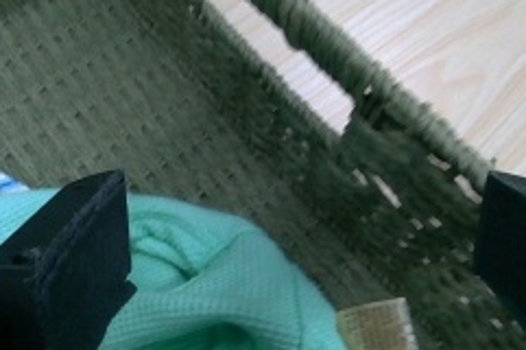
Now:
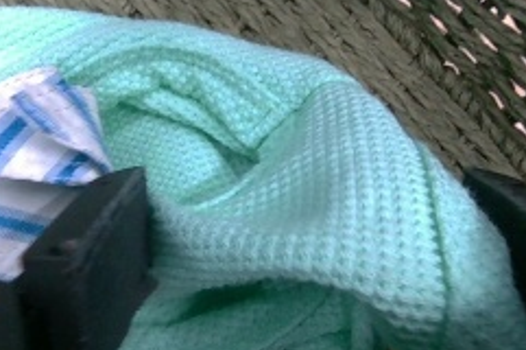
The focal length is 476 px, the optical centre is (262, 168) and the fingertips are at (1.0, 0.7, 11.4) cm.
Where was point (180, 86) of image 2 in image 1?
[159, 234]
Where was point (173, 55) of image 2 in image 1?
[156, 216]
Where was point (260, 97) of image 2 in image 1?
[207, 240]
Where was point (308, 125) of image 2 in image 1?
[233, 253]
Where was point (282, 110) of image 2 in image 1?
[219, 247]
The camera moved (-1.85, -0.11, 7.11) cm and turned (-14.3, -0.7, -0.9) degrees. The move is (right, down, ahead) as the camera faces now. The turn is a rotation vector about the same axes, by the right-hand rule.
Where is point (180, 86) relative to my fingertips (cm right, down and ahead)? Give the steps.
In image 1: (159, 234)
Lens distortion: small
With the camera's turn undone = (159, 234) rotated by (14.3, 0.7, 0.9) degrees = (165, 113)
Shift in y = 113 - 86 = 27 px
Pixels from centre = 113 - 168 = -55 px
Depth = (focal length × move down - pixels from centre × move ahead) / shift = (476 × (-0.11) - (-55) × 7.11) / 27 = (-52.36 - (-391.05)) / 27 = 338.69 / 27 = 12.5 cm
Right of the camera = (x - centre x) × depth / focal length = (180 - 262) × 12.5 / 476 = -2.2 cm
Down from the camera = (y - centre y) × depth / focal length = (86 - 168) × 12.5 / 476 = -2.2 cm
Offset = (right, down, depth) - fingertips = (-2.2, -2.2, 12.5) - (1.0, 0.7, 11.4) = (-3.2, -2.9, 1.1) cm
Would closing now pinch that exact spot? no
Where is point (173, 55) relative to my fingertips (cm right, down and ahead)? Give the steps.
In image 1: (156, 216)
Lens distortion: small
With the camera's turn undone = (156, 216) rotated by (14.3, 0.7, 0.9) degrees = (162, 95)
Shift in y = 95 - 55 = 40 px
Pixels from centre = 95 - 168 = -73 px
Depth = (focal length × move down - pixels from centre × move ahead) / shift = (476 × (-0.11) - (-73) × 7.11) / 40 = (-52.36 - (-519.03)) / 40 = 466.67 / 40 = 11.7 cm
Right of the camera = (x - centre x) × depth / focal length = (173 - 262) × 11.7 / 476 = -2.2 cm
Down from the camera = (y - centre y) × depth / focal length = (55 - 168) × 11.7 / 476 = -2.8 cm
Offset = (right, down, depth) - fingertips = (-2.2, -2.8, 11.7) - (1.0, 0.7, 11.4) = (-3.2, -3.5, 0.3) cm
Would closing now pinch that exact spot? no
